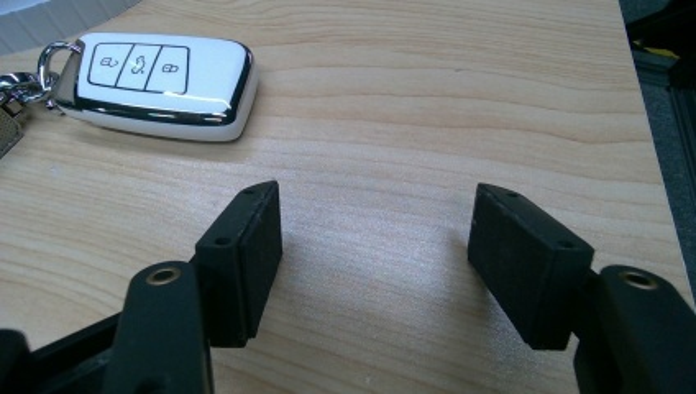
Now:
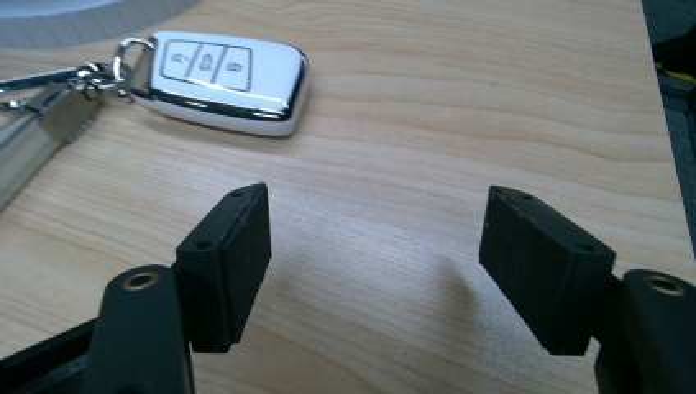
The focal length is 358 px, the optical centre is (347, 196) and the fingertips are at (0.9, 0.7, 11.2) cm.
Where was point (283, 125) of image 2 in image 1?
[228, 129]
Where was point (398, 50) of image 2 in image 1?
[355, 39]
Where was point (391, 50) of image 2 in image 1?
[347, 39]
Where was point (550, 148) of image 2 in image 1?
[521, 135]
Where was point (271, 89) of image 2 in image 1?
[212, 90]
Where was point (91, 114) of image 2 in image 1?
[17, 130]
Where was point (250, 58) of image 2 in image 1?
[187, 57]
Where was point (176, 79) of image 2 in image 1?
[105, 86]
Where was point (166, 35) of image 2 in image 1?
[95, 37]
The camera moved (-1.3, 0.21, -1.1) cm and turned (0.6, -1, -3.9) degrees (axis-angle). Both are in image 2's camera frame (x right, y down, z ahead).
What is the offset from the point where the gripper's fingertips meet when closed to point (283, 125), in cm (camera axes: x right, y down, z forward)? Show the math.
Same point in image 1: (228, 129)
Lens distortion: small
Without the rotation = (228, 129) rotated by (-0.6, 1, 3.9) degrees = (240, 126)
Parallax in x = 240 - 283 = -43 px
Pixels from centre = 240 - 347 = -107 px
Depth = (focal length * move right - pixels from centre * move ahead) / parallax = (358 * (-1.3) - (-107) * (-1.1)) / (-43) = (-465.4 - 117.7) / (-43) = -583.1 / (-43) = 13.6 cm
Right of the camera = (x - centre x) * depth / focal length = (283 - 347) * 13.6 / 358 = -2.4 cm
Down from the camera = (y - centre y) * depth / focal length = (125 - 196) * 13.6 / 358 = -2.7 cm
Offset = (right, down, depth) - fingertips = (-2.4, -2.7, 13.6) - (0.9, 0.7, 11.2) = (-3.3, -3.4, 2.4) cm
If I closed now, would that point be between the fingertips? no
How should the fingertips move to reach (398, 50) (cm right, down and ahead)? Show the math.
Same point in image 1: (355, 39)
Lens distortion: small
Without the rotation = (355, 39) rotated by (-0.6, 1, 3.9) degrees = (372, 44)
Parallax in x = 372 - 398 = -26 px
Pixels from centre = 372 - 347 = 25 px
Depth = (focal length * move right - pixels from centre * move ahead) / parallax = (358 * (-1.3) - 25 * (-1.1)) / (-26) = (-465.4 - (-27.5)) / (-26) = -437.9 / (-26) = 16.8 cm
Right of the camera = (x - centre x) * depth / focal length = (398 - 347) * 16.8 / 358 = 2.4 cm
Down from the camera = (y - centre y) * depth / focal length = (50 - 196) * 16.8 / 358 = -6.9 cm
Offset = (right, down, depth) - fingertips = (2.4, -6.9, 16.8) - (0.9, 0.7, 11.2) = (1.5, -7.6, 5.6) cm
If I closed now, would that point be between the fingertips? no
